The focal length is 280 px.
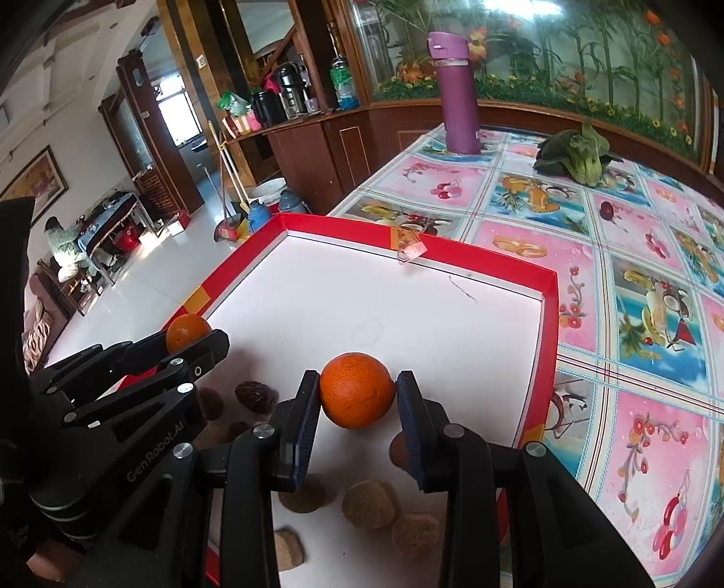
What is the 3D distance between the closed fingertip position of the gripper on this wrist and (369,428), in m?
0.033

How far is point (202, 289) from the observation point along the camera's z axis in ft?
0.712

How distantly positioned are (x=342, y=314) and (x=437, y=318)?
0.068 m

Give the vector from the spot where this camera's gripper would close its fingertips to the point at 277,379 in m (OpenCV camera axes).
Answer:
(-0.055, 0.012, 0.045)

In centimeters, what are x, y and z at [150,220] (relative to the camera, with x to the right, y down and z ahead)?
(-265.7, -108.6, 271.6)

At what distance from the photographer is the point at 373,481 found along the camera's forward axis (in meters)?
0.113

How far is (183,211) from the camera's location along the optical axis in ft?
9.056

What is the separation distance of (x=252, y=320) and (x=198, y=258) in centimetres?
222.4

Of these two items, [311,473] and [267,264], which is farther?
[267,264]

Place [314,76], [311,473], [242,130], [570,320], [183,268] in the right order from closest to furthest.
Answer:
[311,473], [570,320], [314,76], [242,130], [183,268]

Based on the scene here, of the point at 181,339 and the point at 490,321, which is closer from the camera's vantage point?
the point at 181,339

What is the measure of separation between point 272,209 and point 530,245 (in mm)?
1632

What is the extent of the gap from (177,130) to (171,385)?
535.3cm

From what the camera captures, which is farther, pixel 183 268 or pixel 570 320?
pixel 183 268

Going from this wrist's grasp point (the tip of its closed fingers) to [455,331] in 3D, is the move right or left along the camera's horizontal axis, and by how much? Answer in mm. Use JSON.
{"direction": "right", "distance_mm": 63}

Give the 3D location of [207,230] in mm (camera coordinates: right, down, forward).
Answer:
(-1468, -726, 2348)

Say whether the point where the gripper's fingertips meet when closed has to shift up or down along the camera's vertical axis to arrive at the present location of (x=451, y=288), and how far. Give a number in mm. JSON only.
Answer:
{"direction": "up", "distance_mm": 49}

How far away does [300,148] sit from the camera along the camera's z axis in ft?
4.340

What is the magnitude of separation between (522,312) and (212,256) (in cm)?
220.9

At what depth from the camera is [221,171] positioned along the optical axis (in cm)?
174.5

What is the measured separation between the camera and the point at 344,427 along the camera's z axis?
10.8 centimetres

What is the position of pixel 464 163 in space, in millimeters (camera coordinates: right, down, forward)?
(164, -219, 368)

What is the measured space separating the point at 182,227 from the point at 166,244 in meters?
0.266

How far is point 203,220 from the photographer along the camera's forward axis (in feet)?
8.488

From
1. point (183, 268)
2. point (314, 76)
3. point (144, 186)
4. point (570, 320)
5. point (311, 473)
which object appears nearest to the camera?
point (311, 473)

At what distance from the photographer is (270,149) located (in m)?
1.799

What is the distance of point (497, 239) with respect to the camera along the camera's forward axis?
237 mm
